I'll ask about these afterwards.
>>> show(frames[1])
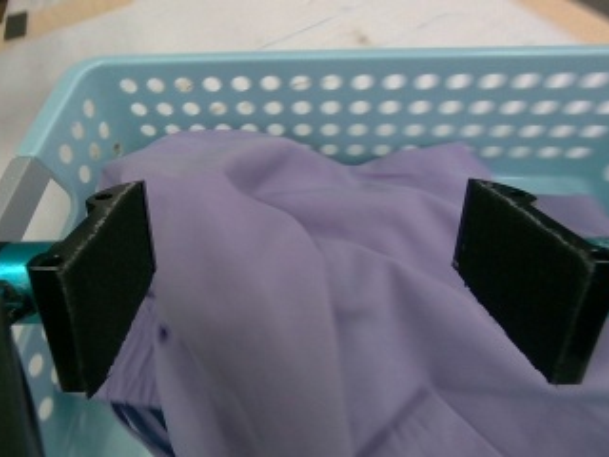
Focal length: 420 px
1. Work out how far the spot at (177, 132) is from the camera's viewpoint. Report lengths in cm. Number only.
23.3
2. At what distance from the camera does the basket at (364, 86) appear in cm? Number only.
20.6
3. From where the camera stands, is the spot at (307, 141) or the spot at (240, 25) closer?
spot at (307, 141)
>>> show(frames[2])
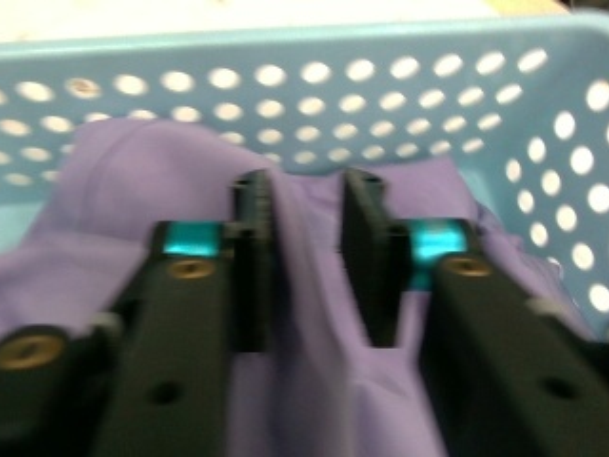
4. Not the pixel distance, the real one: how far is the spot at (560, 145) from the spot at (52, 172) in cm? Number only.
19.7
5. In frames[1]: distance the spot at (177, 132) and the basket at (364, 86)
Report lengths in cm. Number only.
10.6
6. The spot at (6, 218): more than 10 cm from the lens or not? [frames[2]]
yes
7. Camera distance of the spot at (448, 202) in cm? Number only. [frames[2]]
19.1
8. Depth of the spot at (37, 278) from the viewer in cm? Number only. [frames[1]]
6.7
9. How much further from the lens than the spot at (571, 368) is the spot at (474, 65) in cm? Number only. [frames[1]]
11.3
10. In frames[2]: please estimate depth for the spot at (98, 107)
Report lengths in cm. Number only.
13.0
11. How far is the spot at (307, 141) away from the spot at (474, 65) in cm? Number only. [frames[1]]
9.1
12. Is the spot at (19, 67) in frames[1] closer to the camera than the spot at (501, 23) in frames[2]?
no
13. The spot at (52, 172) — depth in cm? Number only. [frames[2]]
16.2
